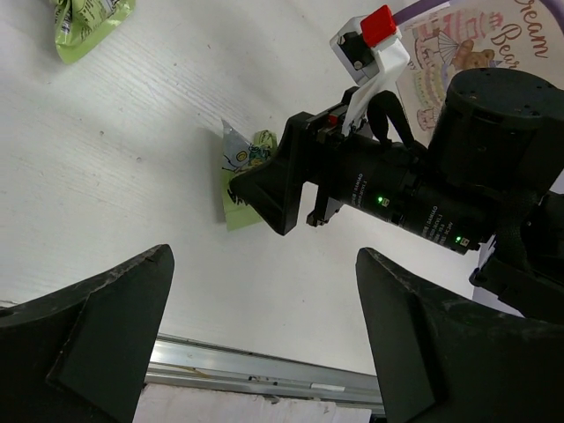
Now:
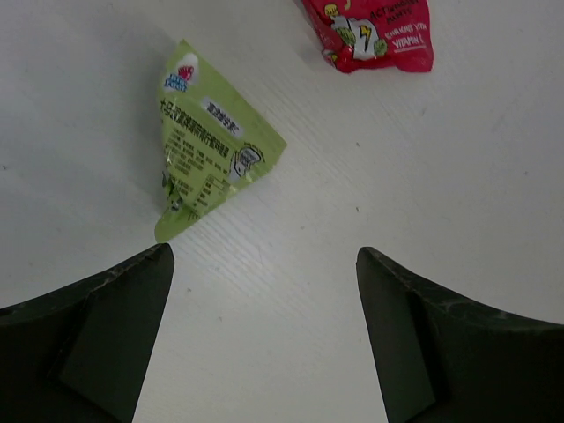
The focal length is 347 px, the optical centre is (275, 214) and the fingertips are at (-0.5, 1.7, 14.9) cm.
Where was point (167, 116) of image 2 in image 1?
out of view
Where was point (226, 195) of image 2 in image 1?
[104, 30]
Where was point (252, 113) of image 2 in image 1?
out of view
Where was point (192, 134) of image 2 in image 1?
out of view
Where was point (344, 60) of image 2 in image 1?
out of view
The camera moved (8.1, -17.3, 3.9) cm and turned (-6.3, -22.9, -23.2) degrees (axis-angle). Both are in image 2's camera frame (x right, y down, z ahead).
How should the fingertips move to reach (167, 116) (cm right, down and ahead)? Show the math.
Same point in image 1: out of view, so can't triangulate
Depth ≈ 17.0 cm
Right of the camera = (x - centre x) * depth / focal length = (167 - 275) * 17.0 / 347 = -5.3 cm
Down from the camera = (y - centre y) * depth / focal length = (116 - 214) * 17.0 / 347 = -4.8 cm
From the fingertips = (right, down, depth) - fingertips = (-5.3, -4.8, 17.0) - (-0.5, 1.7, 14.9) = (-4.8, -6.5, 2.1) cm
Between the fingers? no
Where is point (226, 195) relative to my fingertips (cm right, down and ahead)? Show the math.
Same point in image 1: (104, 30)
Lens distortion: small
Corrected for the turn = (104, 30) rotated by (6.3, 22.9, 23.2) degrees = (336, -33)
Disparity in y = -33 - 195 = -228 px
Pixels from centre = -33 - 214 = -247 px
Depth = (focal length * move down - pixels from centre * move ahead) / disparity = (347 * (-17.3) - (-247) * 3.9) / (-228) = (-6003.1 - (-963.3)) / (-228) = -5039.8 / (-228) = 22.1 cm
Right of the camera = (x - centre x) * depth / focal length = (226 - 275) * 22.1 / 347 = -3.1 cm
Down from the camera = (y - centre y) * depth / focal length = (195 - 214) * 22.1 / 347 = -1.2 cm
From the fingertips = (right, down, depth) - fingertips = (-3.1, -1.2, 22.1) - (-0.5, 1.7, 14.9) = (-2.6, -2.9, 7.2) cm
Between the fingers? no
